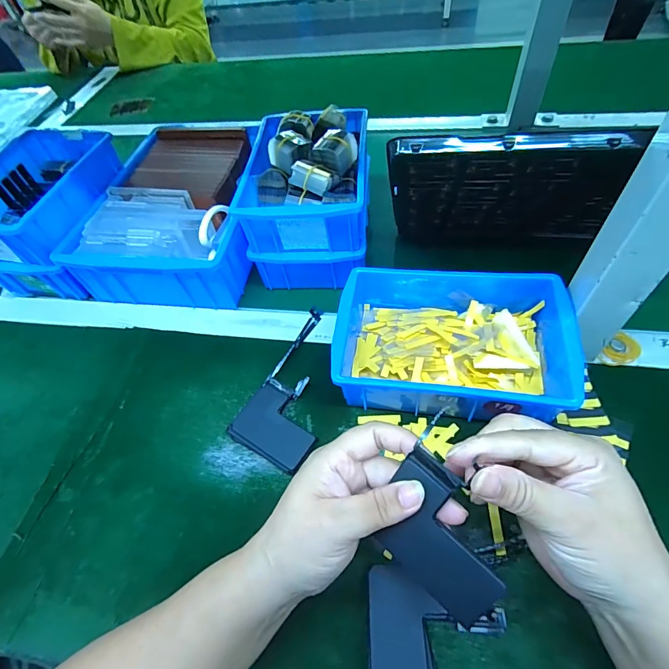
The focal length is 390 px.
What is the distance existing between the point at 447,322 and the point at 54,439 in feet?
1.352

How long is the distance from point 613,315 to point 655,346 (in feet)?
0.357

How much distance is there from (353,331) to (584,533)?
26.6 cm

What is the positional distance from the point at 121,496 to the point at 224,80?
0.908 meters

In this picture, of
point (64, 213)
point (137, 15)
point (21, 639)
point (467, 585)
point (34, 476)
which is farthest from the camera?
point (137, 15)

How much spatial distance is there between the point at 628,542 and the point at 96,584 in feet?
1.201

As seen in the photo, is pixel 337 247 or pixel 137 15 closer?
pixel 337 247

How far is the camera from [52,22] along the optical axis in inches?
34.28

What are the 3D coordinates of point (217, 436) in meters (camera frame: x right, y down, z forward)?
(-0.113, 0.098, 0.377)

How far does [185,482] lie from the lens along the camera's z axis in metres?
0.353

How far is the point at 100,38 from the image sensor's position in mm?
920

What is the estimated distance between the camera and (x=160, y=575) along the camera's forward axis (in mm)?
313

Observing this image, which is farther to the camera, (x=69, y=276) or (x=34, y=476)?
(x=69, y=276)

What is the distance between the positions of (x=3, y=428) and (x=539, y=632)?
514mm

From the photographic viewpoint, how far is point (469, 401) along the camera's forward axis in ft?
1.073

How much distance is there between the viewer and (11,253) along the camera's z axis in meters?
0.465

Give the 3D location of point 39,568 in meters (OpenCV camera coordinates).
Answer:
(-0.241, 0.192, 0.320)

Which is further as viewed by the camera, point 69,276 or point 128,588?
point 69,276

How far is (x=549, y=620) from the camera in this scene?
270 mm

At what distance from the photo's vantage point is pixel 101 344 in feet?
1.493

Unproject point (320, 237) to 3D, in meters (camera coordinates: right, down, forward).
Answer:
(-0.014, -0.102, 0.409)

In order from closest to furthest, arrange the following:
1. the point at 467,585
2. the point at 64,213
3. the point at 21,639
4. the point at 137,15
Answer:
1. the point at 467,585
2. the point at 21,639
3. the point at 64,213
4. the point at 137,15

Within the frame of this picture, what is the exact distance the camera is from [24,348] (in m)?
0.465
